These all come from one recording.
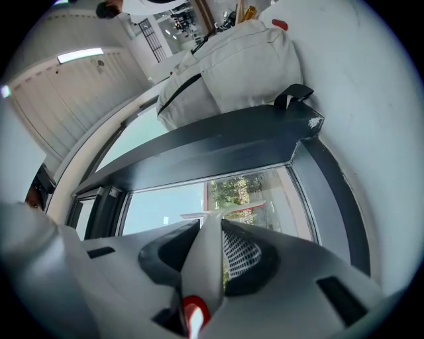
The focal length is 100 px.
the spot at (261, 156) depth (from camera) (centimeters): 20.2
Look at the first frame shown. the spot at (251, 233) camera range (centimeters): 6.9
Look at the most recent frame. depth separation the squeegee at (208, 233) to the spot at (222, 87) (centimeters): 6.7
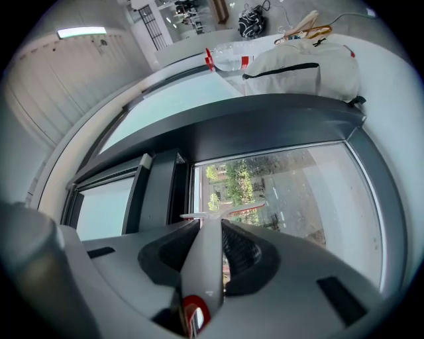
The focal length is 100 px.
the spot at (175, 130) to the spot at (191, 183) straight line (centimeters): 14.0
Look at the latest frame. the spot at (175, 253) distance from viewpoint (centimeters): 6.4
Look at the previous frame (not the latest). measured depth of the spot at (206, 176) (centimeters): 25.6
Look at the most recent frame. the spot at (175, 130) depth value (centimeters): 18.2
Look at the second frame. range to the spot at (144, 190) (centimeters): 18.1
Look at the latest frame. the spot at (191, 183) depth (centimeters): 26.2
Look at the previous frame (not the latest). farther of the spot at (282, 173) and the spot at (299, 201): spot at (282, 173)
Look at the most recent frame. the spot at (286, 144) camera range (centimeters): 22.5
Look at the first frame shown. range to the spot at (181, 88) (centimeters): 18.3
